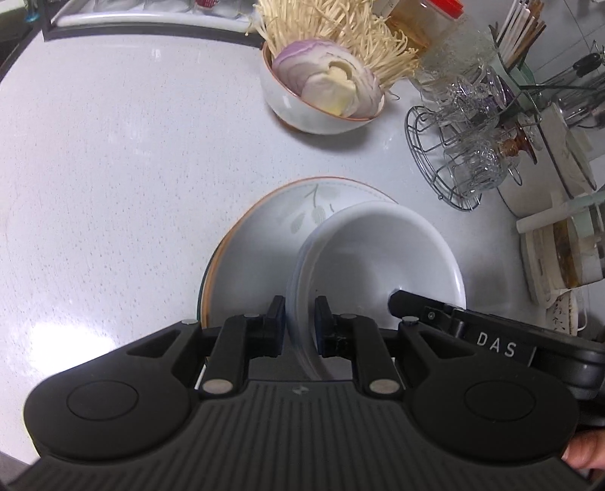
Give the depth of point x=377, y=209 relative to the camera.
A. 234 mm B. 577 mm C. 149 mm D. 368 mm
C
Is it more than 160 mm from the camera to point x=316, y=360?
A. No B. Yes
A
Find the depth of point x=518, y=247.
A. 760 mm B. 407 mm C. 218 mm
B
